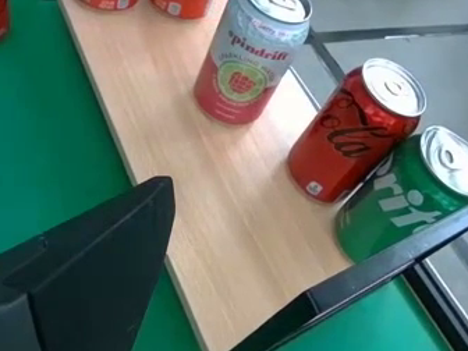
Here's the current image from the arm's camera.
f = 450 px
tool tip to the red cola can at (355, 133) along axis - 206mm
the green Sprite can at (408, 202) offset from fingertips - Right 62mm, down 101mm, forward 168mm
the pale can at (248, 49) along-axis offset from fingertips - 233mm
the pale can at (248, 49) L-R distance from jaws - Left 49mm
the red cola can at (355, 133) L/R of the gripper - Right
